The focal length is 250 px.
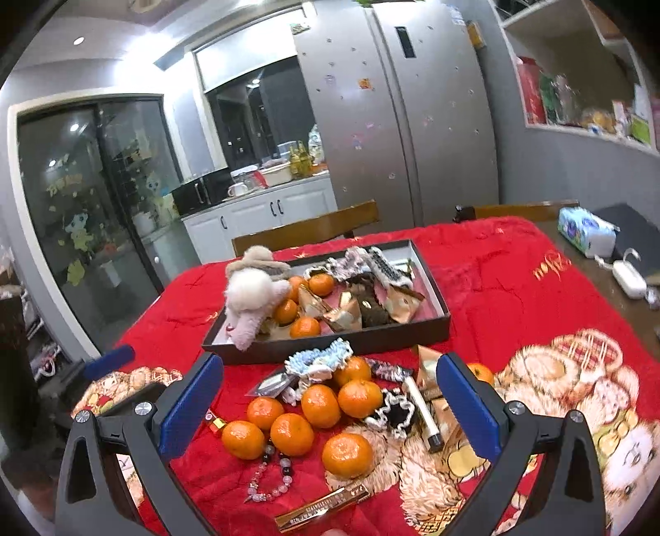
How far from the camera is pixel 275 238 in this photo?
2.707 feet

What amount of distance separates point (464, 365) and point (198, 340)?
1.321 feet

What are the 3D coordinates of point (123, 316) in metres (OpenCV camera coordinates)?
(-1.436, 0.254, 1.327)

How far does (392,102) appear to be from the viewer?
37.27 inches

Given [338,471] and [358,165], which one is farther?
[358,165]

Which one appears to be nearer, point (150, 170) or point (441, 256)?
point (441, 256)

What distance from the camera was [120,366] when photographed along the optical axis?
0.16 meters

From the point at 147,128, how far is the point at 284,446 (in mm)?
2494

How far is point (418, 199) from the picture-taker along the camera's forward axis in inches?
46.62

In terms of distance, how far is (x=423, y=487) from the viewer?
0.451 ft

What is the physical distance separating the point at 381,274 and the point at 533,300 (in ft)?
0.75

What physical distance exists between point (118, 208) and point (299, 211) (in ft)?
4.50

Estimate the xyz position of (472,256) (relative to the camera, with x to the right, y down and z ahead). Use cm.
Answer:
(24.6, -4.0, 38.7)

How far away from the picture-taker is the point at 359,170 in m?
1.15

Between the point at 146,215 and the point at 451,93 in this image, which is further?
the point at 146,215

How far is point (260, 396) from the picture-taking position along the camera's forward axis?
235 millimetres

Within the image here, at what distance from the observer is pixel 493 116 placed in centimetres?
90.4
